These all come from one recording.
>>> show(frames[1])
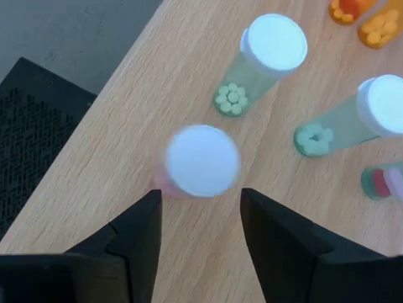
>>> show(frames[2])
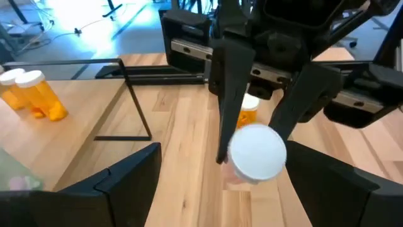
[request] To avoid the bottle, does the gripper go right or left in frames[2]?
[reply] Right.
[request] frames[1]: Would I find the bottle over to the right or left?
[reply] Right.
